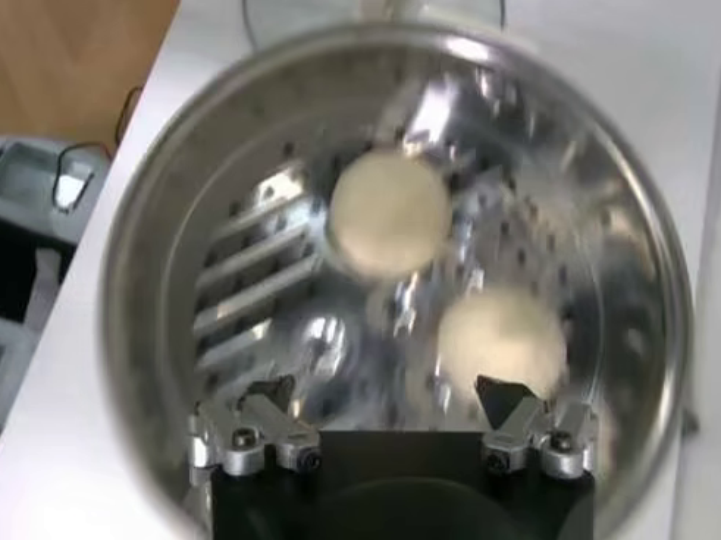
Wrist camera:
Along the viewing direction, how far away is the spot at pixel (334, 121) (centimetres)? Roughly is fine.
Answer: 33cm
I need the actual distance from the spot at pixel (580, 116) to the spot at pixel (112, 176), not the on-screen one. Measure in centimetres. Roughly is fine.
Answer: 42cm
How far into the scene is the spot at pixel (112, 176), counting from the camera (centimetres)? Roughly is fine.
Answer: 48cm
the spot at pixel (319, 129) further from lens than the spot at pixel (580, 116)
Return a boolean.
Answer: true
